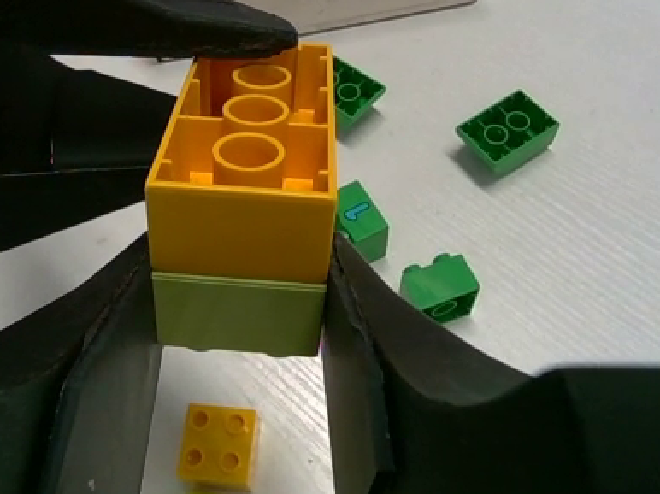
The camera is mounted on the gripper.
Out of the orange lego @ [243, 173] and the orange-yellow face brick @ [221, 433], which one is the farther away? The orange-yellow face brick
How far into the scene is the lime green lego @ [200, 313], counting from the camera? ~13.1cm
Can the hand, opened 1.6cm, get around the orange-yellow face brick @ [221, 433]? No
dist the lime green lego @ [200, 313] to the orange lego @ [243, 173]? ~3.2cm
